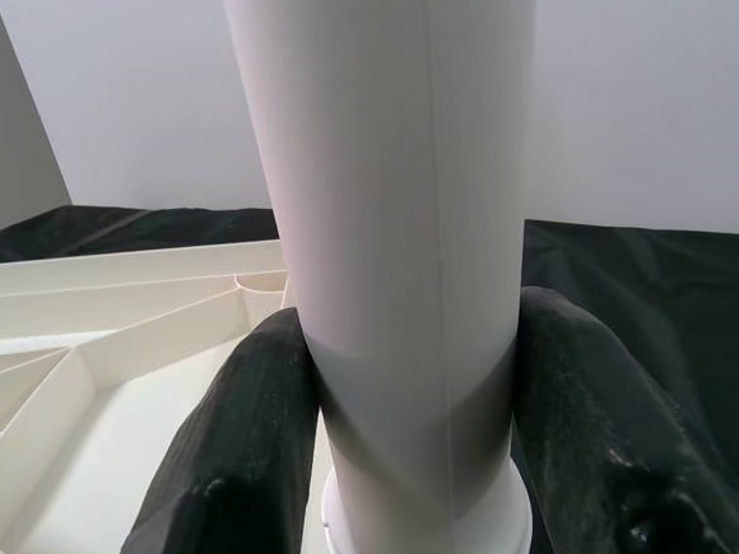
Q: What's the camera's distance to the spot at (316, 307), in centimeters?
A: The depth is 7.2 centimeters.
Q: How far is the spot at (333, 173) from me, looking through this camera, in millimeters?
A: Looks like 61 millimeters.
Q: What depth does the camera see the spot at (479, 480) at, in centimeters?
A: Depth: 8.3 centimeters.
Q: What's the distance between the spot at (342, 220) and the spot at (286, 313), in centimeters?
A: I get 2.8 centimeters.
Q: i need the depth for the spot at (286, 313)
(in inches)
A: 3.4 inches, roughly.
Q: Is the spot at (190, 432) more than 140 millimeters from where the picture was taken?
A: No
